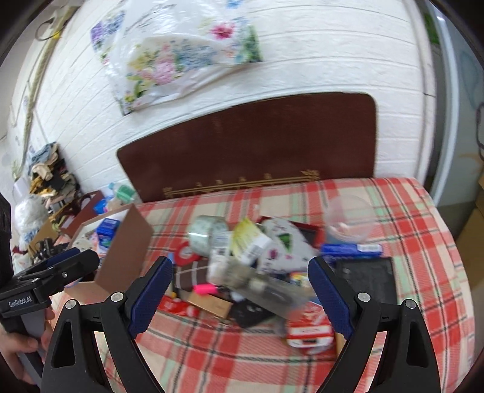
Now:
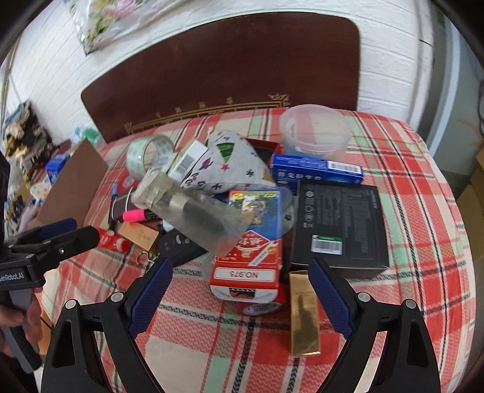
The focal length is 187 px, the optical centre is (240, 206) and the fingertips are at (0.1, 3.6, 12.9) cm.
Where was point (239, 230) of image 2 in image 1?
[303, 301]
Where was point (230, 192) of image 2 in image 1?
[291, 274]
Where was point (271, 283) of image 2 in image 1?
[328, 333]
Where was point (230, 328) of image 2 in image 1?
[295, 365]
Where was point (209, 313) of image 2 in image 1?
[278, 358]
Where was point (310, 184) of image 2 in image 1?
[345, 262]
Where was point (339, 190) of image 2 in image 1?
[365, 264]
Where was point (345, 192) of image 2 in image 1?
[369, 265]
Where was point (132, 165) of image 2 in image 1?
[196, 244]
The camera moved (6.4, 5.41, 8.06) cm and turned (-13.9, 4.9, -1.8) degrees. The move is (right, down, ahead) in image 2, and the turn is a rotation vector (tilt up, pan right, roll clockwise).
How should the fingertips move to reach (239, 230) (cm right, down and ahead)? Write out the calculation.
Match in image 1: (303, 301)
Lens distortion: too large to triangulate
Estimated depth: about 16.8 cm
Right of the camera = (x - centre x) * depth / focal length = (239 - 240) * 16.8 / 187 = -0.1 cm
Down from the camera = (y - centre y) * depth / focal length = (230 - 206) * 16.8 / 187 = 2.2 cm
Offset = (right, down, depth) - fingertips = (-0.1, 2.2, 16.8) - (0.1, 3.6, 12.9) = (-0.2, -1.4, 3.9) cm
Between the fingers? no
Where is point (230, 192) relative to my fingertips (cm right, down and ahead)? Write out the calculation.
Match in image 1: (291, 274)
Lens distortion: too large to triangulate
Estimated depth: about 20.7 cm
Right of the camera = (x - centre x) * depth / focal length = (230 - 240) * 20.7 / 187 = -1.1 cm
Down from the camera = (y - centre y) * depth / focal length = (192 - 206) * 20.7 / 187 = -1.5 cm
Offset = (right, down, depth) - fingertips = (-1.1, -1.5, 20.7) - (0.1, 3.6, 12.9) = (-1.2, -5.1, 7.8) cm
Between the fingers? no
